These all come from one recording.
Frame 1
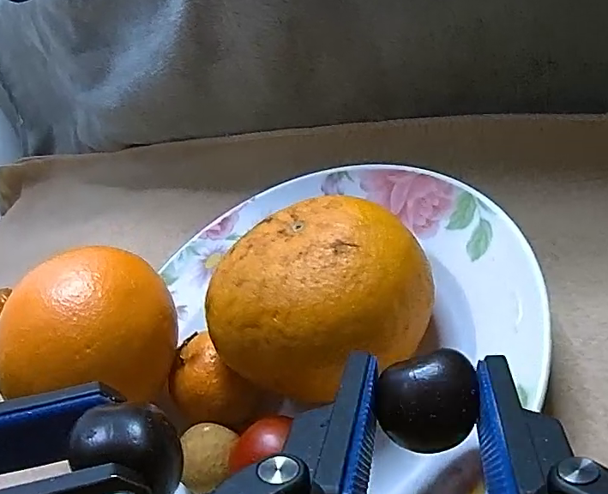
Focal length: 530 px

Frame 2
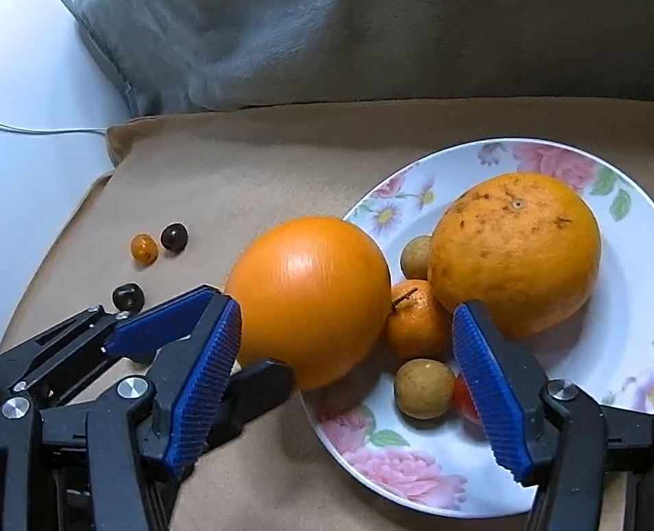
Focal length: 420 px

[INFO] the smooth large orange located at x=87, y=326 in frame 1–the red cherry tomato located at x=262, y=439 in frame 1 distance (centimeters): 6.5
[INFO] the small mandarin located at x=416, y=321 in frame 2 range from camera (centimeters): 17.7
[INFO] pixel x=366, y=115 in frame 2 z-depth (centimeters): 28.2
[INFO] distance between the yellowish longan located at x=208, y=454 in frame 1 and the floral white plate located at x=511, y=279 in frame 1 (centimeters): 11.2
